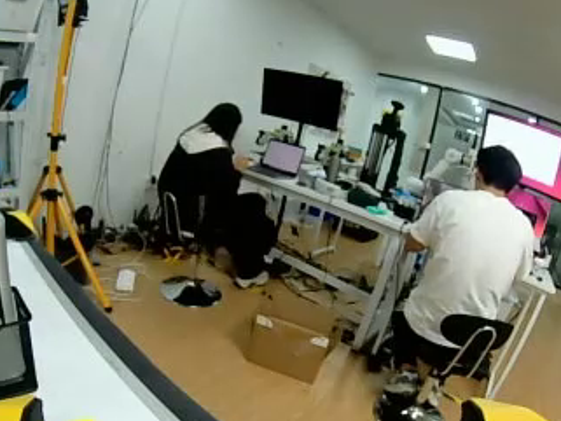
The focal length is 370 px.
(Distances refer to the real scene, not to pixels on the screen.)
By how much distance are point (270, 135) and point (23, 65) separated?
7.057ft

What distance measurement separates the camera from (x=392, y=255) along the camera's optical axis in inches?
71.16

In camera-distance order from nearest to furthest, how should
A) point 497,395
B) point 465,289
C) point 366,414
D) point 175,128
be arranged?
1. point 465,289
2. point 366,414
3. point 497,395
4. point 175,128

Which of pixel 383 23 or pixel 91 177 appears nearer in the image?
pixel 91 177

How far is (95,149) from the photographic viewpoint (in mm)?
2487

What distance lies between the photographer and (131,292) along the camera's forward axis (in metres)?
2.002

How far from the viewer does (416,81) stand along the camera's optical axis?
17.579 feet

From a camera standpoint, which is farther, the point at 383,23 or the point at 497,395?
the point at 383,23

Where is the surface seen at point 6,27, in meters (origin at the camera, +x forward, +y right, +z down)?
(1.257, -1.290, -0.942)

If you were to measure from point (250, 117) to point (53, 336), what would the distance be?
11.707 feet

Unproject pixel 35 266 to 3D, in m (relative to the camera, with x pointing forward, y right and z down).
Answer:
(0.548, -0.435, 0.091)

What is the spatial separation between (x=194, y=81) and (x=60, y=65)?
171.6cm

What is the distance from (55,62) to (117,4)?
26.88 inches

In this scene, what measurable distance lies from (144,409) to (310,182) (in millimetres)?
1875

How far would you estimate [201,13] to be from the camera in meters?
2.887

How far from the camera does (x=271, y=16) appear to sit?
3.574m

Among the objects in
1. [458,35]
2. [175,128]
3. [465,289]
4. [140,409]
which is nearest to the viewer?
[140,409]

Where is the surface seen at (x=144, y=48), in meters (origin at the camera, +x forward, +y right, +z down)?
(2.561, -1.035, -1.301)

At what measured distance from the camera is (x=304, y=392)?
153.2cm

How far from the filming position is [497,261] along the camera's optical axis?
1.161 metres

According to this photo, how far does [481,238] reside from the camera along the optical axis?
1.184 m

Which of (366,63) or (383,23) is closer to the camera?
(383,23)

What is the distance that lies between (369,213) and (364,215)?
4.0 cm
